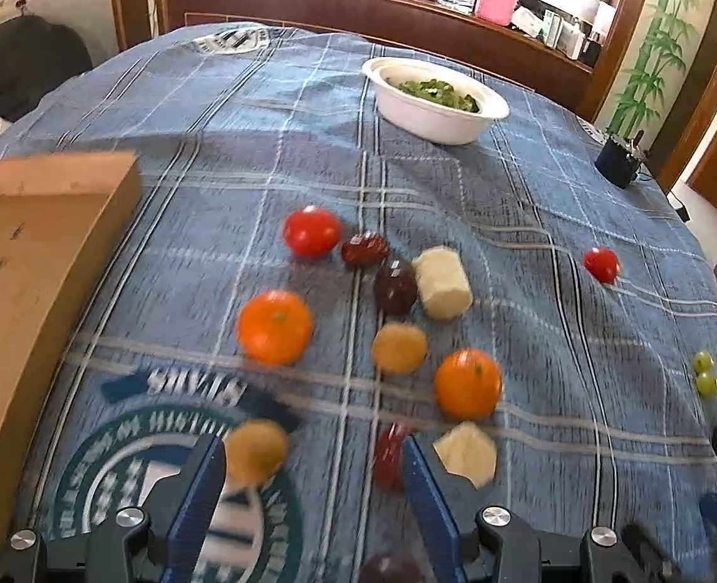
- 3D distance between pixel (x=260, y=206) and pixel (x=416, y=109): 17.2cm.
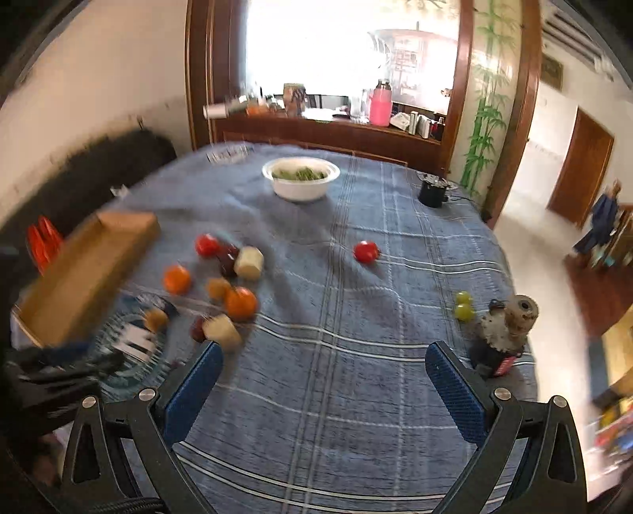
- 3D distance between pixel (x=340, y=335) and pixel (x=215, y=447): 17.0cm.
